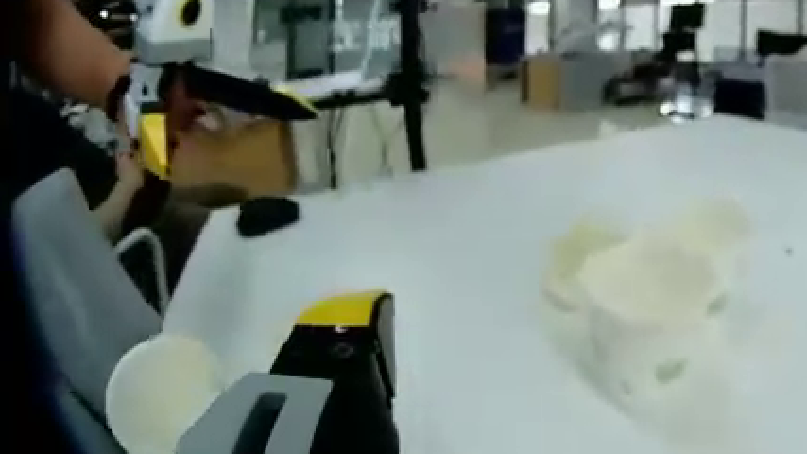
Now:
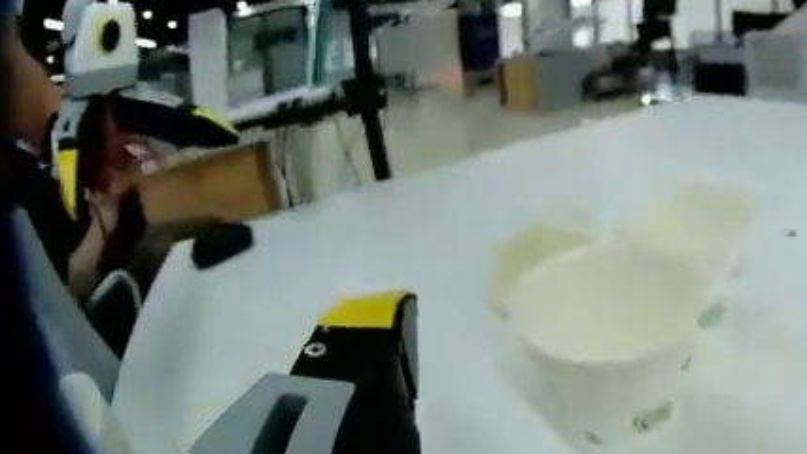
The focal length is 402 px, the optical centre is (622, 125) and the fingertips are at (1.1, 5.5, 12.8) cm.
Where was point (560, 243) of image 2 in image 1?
[602, 240]
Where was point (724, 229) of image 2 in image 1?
[731, 238]
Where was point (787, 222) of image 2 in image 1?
[791, 238]
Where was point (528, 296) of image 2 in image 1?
[595, 276]
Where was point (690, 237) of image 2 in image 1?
[706, 243]
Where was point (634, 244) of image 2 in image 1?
[666, 244]
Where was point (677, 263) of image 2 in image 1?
[697, 261]
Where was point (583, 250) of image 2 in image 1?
[623, 247]
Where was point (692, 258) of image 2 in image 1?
[710, 258]
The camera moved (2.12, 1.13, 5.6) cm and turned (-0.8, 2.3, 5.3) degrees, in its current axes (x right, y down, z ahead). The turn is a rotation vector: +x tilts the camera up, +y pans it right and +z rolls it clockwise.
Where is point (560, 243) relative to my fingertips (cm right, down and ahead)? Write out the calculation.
Match in image 1: (602, 240)
Lens distortion: too large to triangulate
Estimated depth ≈ 22.4 cm
Right of the camera ≈ -3.6 cm
Down from the camera ≈ 6.8 cm
From the fingertips = (right, down, depth) - fingertips = (-3.6, 6.8, 22.4) - (1.1, 5.5, 12.8) = (-4.7, 1.3, 9.6) cm
Between the fingers? no
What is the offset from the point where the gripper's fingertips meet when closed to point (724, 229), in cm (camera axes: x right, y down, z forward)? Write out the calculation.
Match in image 1: (731, 238)
Lens distortion: small
Without the rotation = (731, 238) rotated by (0.8, -2.3, -5.3) degrees = (723, 221)
Shift in y = 221 - 229 = -8 px, too small to triangulate
Estimated depth ≈ 18.5 cm
Right of the camera ≈ 4.9 cm
Down from the camera ≈ 5.0 cm
From the fingertips = (right, down, depth) - fingertips = (4.9, 5.0, 18.5) - (1.1, 5.5, 12.8) = (3.8, -0.5, 5.7) cm
Between the fingers? no
